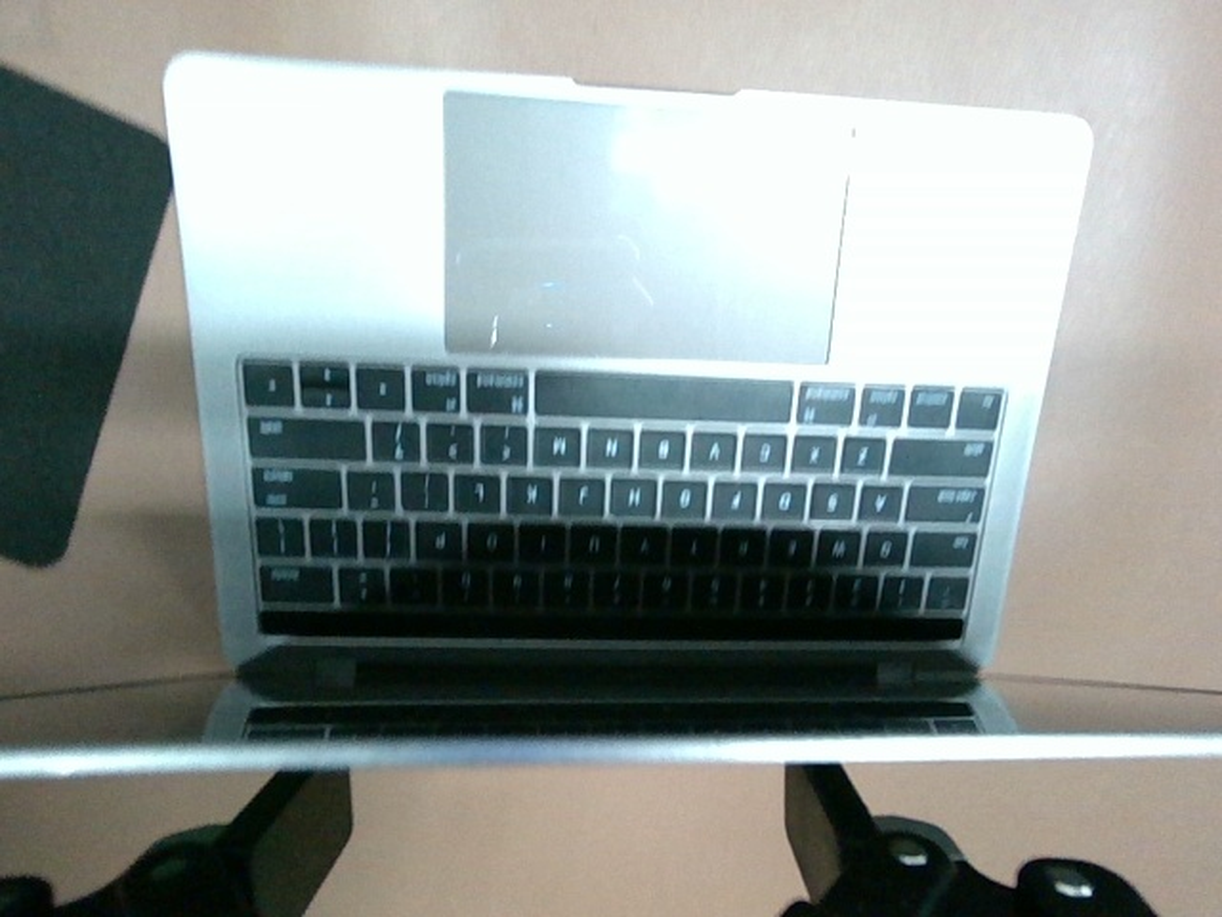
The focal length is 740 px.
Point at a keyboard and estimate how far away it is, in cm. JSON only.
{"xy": [434, 497], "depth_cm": 26.8}
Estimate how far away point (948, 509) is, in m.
0.283
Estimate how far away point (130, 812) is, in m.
0.299
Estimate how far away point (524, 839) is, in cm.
31.5
